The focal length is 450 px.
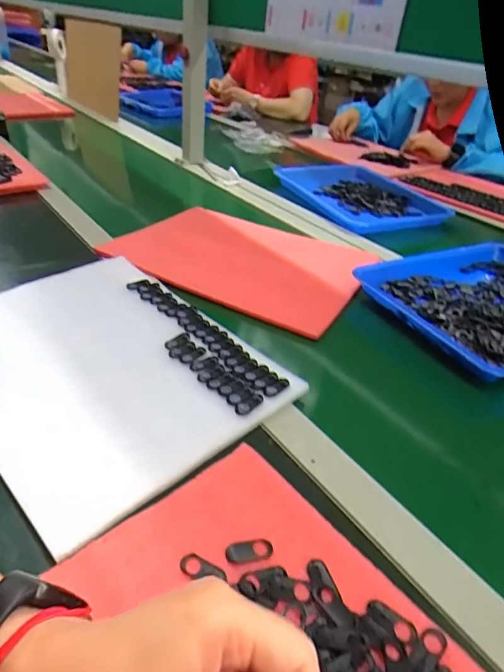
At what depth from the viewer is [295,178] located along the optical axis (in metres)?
1.075

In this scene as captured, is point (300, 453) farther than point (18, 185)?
No

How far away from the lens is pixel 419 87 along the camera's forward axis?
1.419m

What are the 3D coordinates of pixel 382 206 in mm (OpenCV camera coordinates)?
(272, -271, 951)

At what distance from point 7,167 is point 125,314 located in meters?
0.585

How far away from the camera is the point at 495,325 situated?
0.560 m

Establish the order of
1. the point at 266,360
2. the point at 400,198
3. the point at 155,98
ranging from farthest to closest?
the point at 155,98 > the point at 400,198 > the point at 266,360

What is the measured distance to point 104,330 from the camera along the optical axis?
50.1cm

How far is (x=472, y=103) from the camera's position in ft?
4.273

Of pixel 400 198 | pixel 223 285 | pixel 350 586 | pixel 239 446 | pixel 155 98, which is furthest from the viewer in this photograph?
pixel 155 98

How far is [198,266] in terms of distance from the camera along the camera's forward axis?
68.5 cm

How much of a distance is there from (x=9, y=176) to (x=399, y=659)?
946 millimetres

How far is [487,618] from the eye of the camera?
0.299m

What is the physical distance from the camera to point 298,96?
1709mm

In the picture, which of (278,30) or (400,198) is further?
(400,198)

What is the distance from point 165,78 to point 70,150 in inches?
37.15

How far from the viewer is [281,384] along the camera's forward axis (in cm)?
44.5

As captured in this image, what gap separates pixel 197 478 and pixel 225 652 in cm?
18.1

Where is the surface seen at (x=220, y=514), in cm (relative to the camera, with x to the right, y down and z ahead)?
(-2.3, 12.9, 33.0)

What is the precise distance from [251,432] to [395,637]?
18.6 centimetres

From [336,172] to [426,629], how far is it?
1042 mm

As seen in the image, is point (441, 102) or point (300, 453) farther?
point (441, 102)

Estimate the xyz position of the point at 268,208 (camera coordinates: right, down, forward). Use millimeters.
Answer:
(34, -268, 960)
